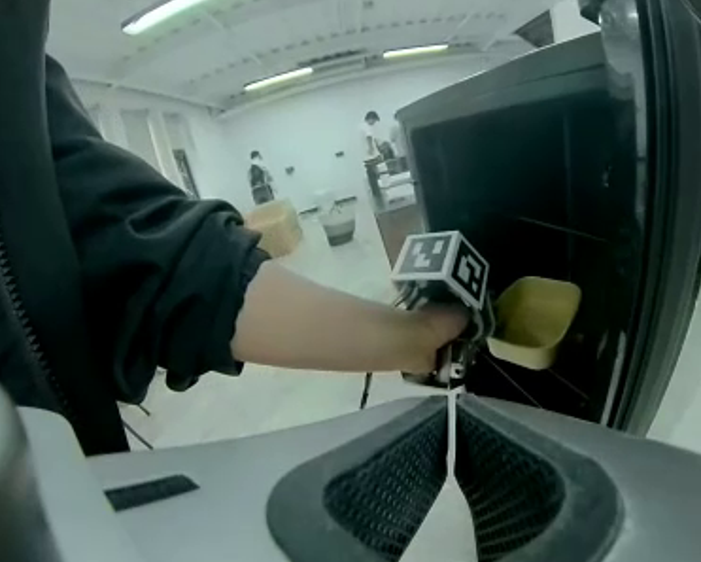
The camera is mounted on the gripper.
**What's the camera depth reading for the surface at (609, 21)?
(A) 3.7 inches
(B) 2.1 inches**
B

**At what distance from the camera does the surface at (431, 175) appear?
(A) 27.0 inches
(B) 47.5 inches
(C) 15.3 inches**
C

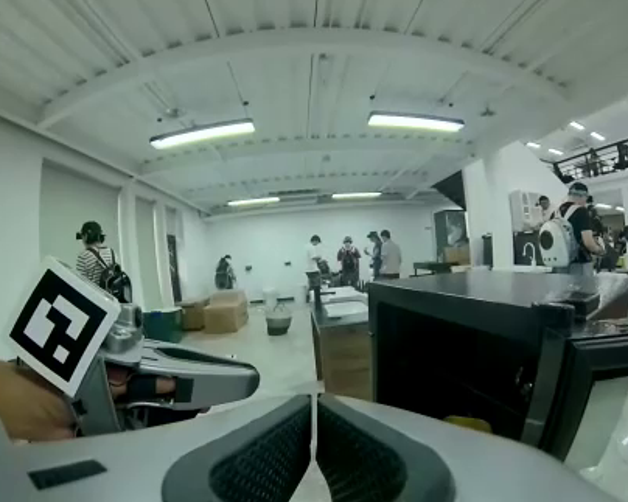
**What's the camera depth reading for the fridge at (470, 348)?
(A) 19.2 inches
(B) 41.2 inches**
A

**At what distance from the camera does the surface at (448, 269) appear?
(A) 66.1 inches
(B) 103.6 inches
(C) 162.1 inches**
C

